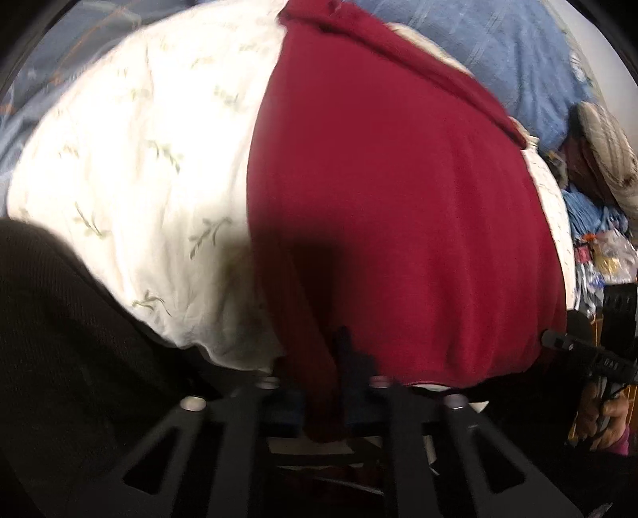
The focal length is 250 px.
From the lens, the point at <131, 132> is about 9.5 cm away.
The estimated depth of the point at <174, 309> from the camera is 10.4 cm.
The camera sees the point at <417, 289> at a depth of 12.9 cm.
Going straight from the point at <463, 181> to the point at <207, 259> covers 17.5 cm.
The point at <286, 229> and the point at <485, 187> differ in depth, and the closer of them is the point at <286, 229>.
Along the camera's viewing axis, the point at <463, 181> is 15.1 cm out.
